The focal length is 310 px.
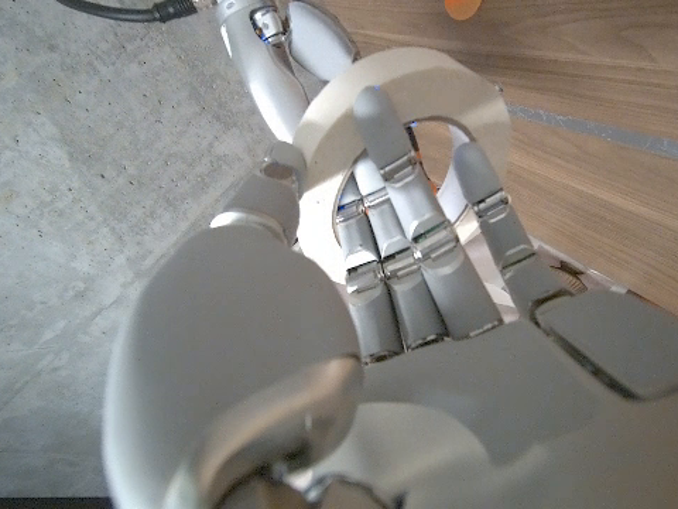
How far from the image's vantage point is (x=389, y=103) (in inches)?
4.62

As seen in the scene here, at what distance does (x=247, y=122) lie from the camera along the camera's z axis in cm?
90.1

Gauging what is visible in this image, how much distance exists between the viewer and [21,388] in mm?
931

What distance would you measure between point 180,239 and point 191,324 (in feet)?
3.304

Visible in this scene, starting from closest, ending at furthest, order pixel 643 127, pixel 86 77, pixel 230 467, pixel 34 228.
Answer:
pixel 230 467 < pixel 643 127 < pixel 86 77 < pixel 34 228

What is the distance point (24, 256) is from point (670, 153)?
118.3 centimetres

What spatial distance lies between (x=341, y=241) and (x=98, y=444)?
1431 millimetres

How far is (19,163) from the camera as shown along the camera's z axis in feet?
2.351

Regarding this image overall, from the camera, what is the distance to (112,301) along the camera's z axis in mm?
944

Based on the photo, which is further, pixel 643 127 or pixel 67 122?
pixel 67 122

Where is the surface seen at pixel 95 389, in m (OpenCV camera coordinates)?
(-0.761, 0.391, 1.042)

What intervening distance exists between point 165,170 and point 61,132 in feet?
0.656

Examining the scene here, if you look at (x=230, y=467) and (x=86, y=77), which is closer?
(x=230, y=467)

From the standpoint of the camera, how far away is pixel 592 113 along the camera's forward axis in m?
0.335

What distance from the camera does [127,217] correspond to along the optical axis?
0.864m

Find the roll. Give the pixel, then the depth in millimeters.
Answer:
(403,98), 127 millimeters

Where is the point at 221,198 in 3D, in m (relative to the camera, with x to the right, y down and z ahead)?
(-0.344, -0.151, 0.962)

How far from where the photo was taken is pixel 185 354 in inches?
1.86
